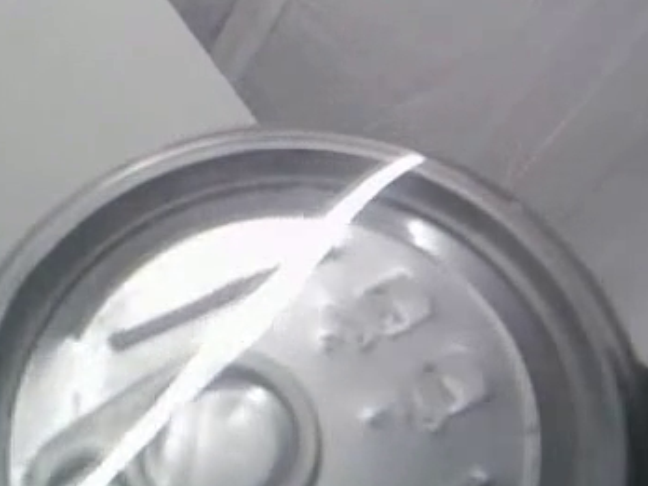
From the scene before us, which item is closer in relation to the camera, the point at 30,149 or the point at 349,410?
the point at 349,410

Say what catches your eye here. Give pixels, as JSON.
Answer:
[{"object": "silver-topped can", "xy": [293, 410]}]

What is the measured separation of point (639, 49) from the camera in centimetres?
69.3

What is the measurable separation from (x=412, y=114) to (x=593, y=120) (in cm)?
18.2

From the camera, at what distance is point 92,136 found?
0.730 meters

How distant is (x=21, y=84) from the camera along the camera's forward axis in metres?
0.728

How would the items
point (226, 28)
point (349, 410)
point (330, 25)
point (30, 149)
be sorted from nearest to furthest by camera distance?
1. point (349, 410)
2. point (30, 149)
3. point (330, 25)
4. point (226, 28)

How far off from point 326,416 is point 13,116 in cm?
66.9

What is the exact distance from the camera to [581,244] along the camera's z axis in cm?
74.8

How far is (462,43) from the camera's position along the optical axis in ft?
2.647

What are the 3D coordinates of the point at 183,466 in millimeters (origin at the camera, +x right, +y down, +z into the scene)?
(-12, 19, 81)

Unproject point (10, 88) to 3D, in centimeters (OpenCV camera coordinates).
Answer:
(-25.1, -12.4, 71.8)

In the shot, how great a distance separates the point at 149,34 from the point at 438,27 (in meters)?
0.278

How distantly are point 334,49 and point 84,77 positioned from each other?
0.265m

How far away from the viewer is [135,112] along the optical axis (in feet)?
2.563

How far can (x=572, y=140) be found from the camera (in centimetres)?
74.3

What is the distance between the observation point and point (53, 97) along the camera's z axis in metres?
0.736
